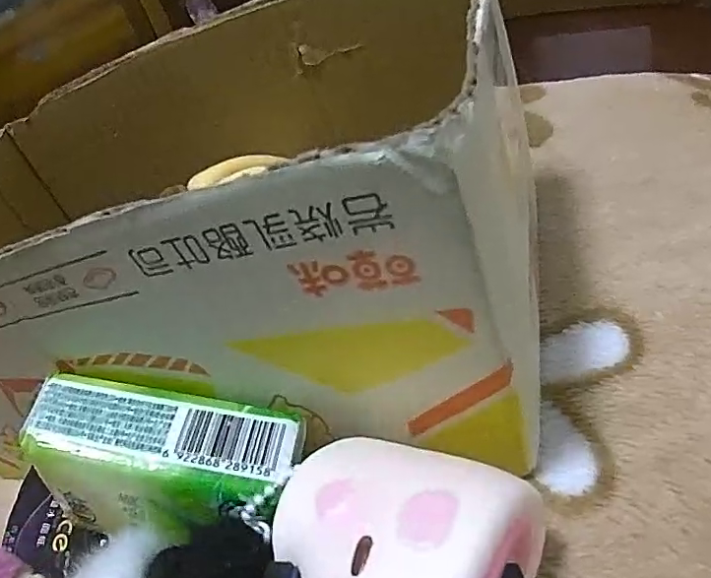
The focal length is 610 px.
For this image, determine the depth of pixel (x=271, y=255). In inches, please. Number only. 4.7
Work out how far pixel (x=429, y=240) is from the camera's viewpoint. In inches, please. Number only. 4.3
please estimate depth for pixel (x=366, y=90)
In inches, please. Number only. 9.5
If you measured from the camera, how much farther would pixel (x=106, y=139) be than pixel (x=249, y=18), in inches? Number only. 1.9
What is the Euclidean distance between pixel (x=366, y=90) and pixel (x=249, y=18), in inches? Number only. 2.2
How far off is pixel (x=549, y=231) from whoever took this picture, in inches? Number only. 9.4
